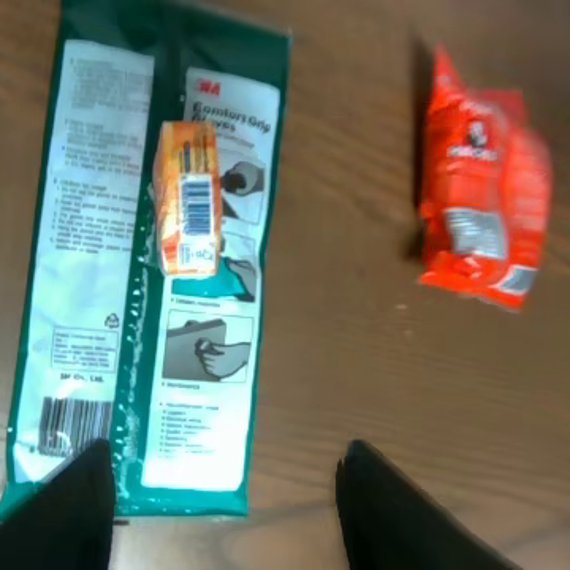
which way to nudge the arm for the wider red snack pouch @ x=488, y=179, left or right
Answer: Easy: right.
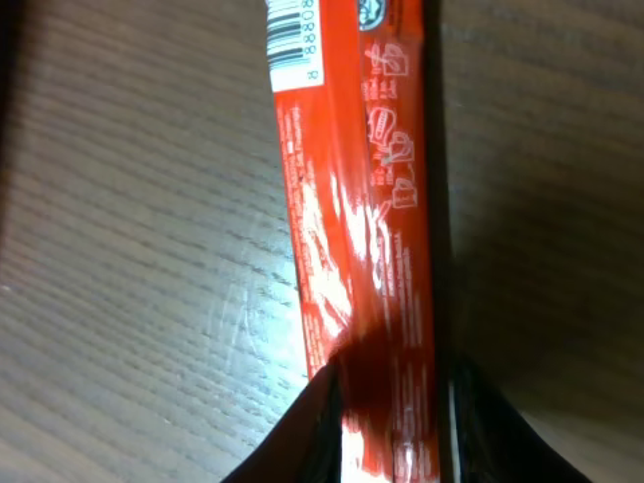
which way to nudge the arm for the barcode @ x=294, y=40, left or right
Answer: Easy: left.
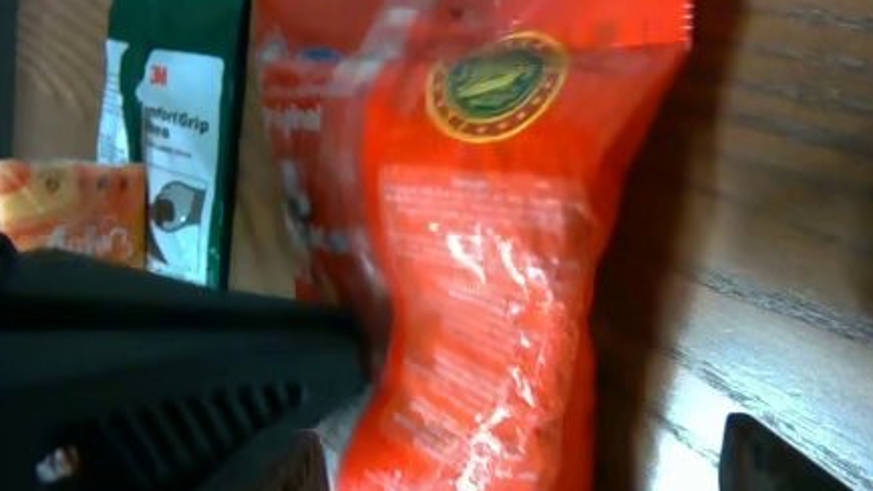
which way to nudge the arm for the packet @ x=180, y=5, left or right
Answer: Easy: left.
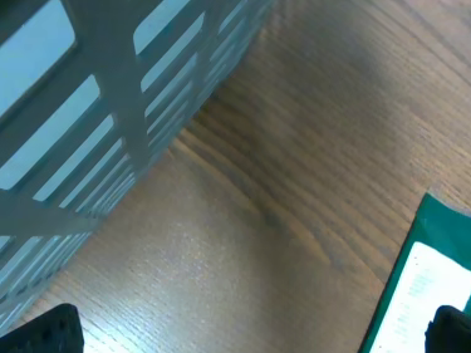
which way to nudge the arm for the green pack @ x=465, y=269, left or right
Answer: Easy: right.
